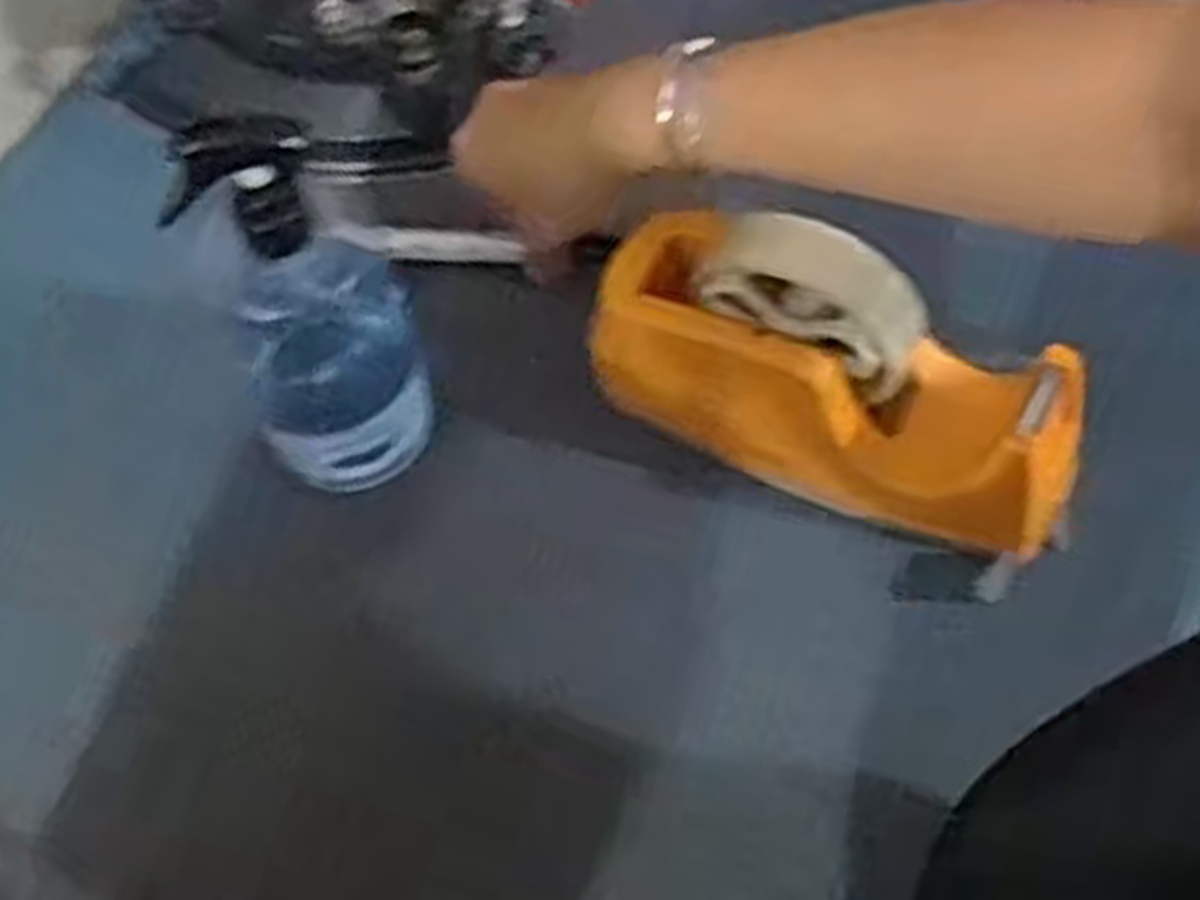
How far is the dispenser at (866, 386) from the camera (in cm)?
56.8
